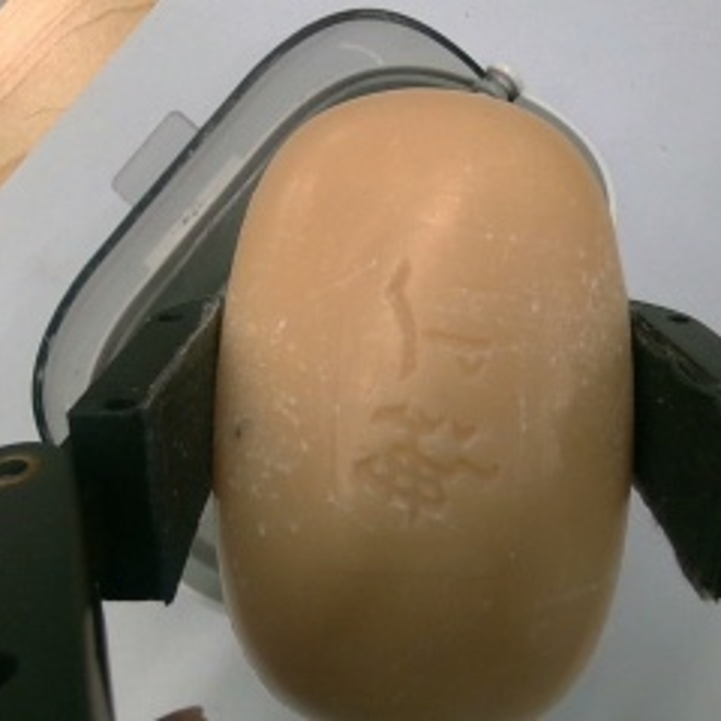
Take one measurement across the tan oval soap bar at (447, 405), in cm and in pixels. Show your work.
True span ≈ 5.4 cm
Edge pixels: (217, 405), (629, 405)
Span in pixels = 629 - 217 = 412 px
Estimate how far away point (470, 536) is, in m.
0.074
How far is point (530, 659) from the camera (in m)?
0.078
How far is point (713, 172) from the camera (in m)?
0.188
